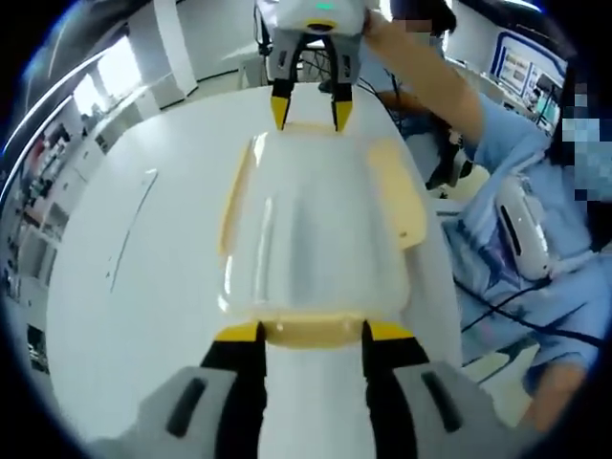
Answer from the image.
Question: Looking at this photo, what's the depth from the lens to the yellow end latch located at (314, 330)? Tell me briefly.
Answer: Looks like 105 millimetres.

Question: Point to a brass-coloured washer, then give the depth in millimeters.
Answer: This photo doesn't show any brass-coloured washer.

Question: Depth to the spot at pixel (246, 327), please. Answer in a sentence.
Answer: I'd estimate 94 millimetres.

